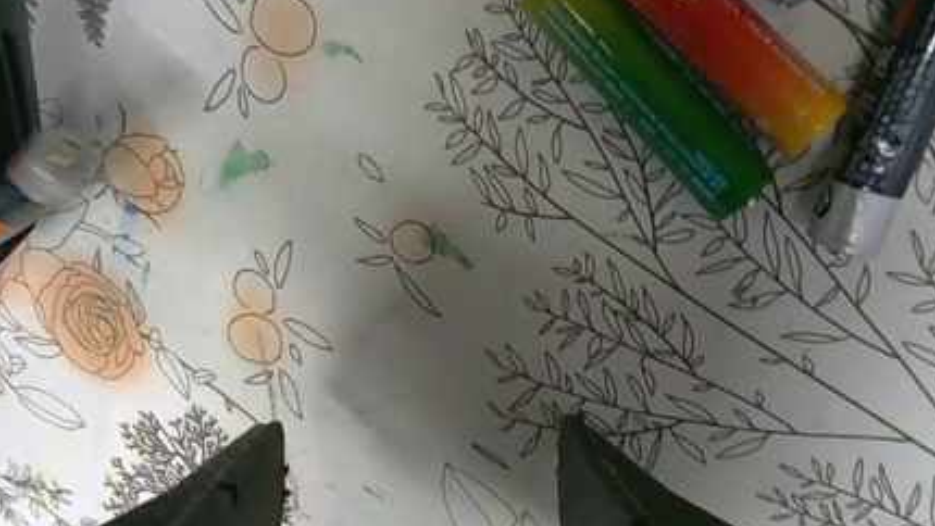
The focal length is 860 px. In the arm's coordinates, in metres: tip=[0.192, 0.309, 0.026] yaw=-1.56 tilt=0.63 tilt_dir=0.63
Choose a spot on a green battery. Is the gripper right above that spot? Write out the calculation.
Green battery: pixel (653, 94)
Going straight down, the gripper lands at: (448, 414)
Offset right in the image: about 0.035 m
Offset up in the image: about 0.060 m
Image right, in the arm's axes = (cos(yaw), sin(yaw)) = (cos(-1.56), sin(-1.56)) = (0.011, -1.000)
Image up, in the arm's axes = (-sin(yaw), cos(yaw)) = (1.000, 0.011)
Move = offset right * image right + offset up * image up = 0.035 * (0.011, -1.000) + 0.060 * (1.000, 0.011) = (0.060, -0.034) m
New position = tip + move = (0.192, 0.309) + (0.060, -0.034) = (0.252, 0.275) m
Distance to move = sqrt(0.060^2 + (-0.034)^2) = 0.069 m
Lined up (within 0.02 m)? 0.069 >= 0.02, so no
